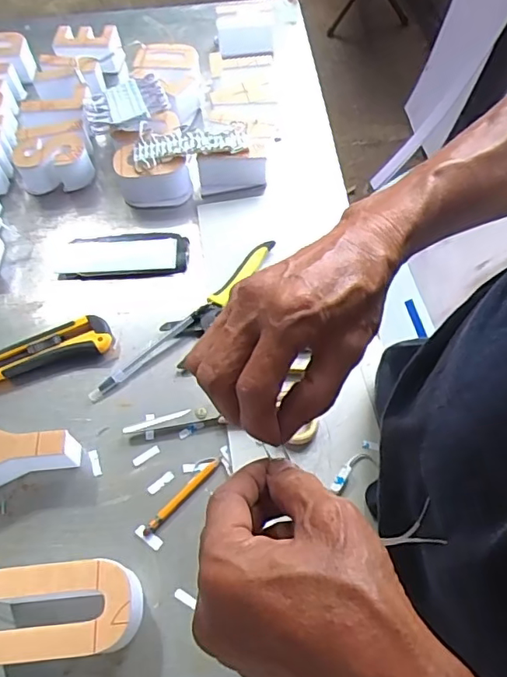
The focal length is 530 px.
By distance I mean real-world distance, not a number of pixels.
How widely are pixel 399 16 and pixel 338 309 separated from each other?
2.285 m

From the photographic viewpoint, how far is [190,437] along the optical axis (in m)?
0.499

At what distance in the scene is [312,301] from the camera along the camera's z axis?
0.260 metres

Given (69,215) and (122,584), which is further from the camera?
(69,215)

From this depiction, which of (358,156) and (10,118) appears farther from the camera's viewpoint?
(358,156)

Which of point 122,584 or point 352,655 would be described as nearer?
point 352,655

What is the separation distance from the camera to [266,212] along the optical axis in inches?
26.58

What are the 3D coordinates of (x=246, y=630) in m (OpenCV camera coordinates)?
(-0.003, 0.115, 0.210)

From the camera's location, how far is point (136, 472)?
48.5 centimetres

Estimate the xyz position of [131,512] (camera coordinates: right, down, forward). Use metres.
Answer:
(-0.107, 0.153, 0.467)

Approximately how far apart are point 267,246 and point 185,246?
0.311 ft

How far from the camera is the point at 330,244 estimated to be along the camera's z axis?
29.3cm

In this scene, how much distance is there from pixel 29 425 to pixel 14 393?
3.9 cm

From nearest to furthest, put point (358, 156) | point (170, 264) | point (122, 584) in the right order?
point (122, 584) → point (170, 264) → point (358, 156)

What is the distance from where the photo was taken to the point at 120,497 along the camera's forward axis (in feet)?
1.551

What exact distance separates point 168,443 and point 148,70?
0.494m

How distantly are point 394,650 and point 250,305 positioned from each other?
0.162m

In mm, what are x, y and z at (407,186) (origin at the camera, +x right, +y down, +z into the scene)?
(94, -93, 324)

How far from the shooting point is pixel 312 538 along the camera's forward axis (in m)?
0.224

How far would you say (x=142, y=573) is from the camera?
44.3 centimetres

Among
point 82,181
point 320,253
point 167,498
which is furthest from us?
point 82,181

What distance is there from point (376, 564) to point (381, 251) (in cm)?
16.0

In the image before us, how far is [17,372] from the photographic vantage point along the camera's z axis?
0.532m
